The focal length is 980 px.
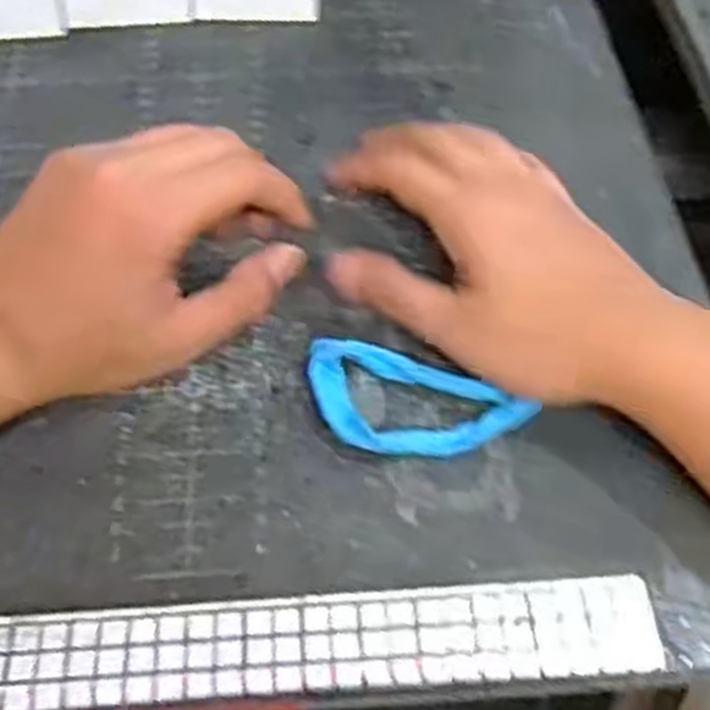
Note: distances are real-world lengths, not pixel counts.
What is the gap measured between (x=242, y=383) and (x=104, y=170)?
10.3 centimetres

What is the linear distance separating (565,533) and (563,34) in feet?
0.974

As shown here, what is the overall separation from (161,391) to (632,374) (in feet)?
0.607

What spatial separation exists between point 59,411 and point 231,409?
68 millimetres

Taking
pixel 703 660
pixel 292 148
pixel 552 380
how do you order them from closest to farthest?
pixel 703 660
pixel 552 380
pixel 292 148

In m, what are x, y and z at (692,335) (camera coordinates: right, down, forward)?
(0.125, -0.008, 0.366)

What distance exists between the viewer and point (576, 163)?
473mm

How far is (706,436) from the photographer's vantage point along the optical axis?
1.183ft

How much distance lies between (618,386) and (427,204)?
10.4 centimetres

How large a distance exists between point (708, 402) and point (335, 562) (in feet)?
0.486

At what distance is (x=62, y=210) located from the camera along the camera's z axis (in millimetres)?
352

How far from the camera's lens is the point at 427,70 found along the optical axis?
51.6 cm

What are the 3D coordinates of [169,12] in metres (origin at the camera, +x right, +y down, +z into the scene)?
(-0.103, -0.189, 0.528)

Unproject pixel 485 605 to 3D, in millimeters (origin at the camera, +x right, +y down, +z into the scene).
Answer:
(46, 88, 352)

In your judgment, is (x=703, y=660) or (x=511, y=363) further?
(x=511, y=363)

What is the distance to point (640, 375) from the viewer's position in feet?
1.214

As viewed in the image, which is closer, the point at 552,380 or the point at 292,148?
the point at 552,380

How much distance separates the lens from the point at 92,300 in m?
0.352

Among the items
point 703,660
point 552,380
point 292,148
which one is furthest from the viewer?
point 292,148

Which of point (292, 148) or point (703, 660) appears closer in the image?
point (703, 660)

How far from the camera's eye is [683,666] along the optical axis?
1.124ft

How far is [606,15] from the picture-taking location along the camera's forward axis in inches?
21.81

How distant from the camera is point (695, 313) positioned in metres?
0.368
